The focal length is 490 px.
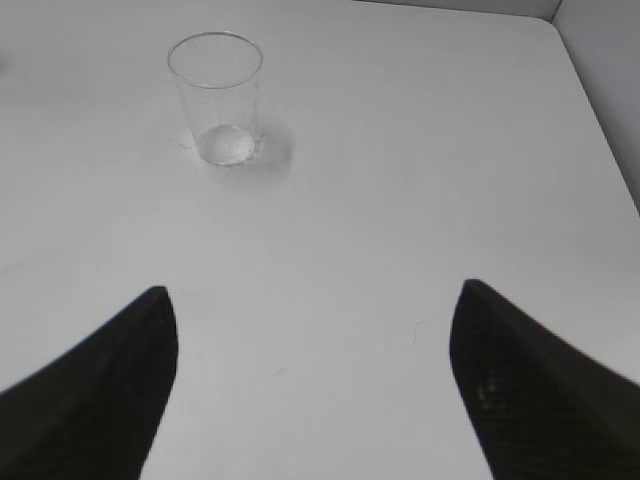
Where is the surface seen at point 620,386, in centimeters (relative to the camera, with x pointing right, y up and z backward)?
(4.6, -2.5, -7.6)

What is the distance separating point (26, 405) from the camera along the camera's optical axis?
0.071 metres

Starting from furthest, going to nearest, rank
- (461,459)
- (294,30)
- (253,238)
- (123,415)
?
(294,30) → (253,238) → (461,459) → (123,415)

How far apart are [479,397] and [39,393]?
0.084 m

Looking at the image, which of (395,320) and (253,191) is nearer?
(395,320)

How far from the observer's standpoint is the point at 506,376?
94mm

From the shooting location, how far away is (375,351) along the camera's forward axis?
340mm

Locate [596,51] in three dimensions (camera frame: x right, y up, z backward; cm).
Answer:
(29.4, 18.3, -53.0)

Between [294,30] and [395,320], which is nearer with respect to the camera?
[395,320]

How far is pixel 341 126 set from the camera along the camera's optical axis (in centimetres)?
47.5

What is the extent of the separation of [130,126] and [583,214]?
1.353 ft

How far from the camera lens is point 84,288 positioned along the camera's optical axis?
35.4 cm

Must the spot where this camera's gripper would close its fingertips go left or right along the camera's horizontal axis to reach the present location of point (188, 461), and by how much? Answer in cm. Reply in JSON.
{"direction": "left", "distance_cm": 7.8}

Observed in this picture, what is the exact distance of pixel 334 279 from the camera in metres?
0.372

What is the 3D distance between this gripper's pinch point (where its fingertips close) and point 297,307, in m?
0.238

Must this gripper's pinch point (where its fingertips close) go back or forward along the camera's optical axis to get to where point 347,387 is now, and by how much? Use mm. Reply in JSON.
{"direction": "forward", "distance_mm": 202}

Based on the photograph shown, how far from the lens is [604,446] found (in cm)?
6.4

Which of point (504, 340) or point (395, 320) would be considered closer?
point (504, 340)

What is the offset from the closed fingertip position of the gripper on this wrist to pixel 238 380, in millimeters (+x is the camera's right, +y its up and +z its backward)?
(-53, -78, -201)

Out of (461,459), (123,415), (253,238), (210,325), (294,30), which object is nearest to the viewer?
(123,415)

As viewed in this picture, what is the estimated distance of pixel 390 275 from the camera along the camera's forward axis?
0.377m

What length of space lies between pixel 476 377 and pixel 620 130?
1.566 feet

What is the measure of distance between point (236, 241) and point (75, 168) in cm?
15.9

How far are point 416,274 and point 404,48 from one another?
299 millimetres

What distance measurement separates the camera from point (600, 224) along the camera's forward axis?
0.421 meters

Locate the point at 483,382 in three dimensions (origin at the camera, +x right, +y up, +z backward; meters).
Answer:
(0.034, -0.034, -0.104)

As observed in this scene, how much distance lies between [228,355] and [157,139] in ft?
0.723
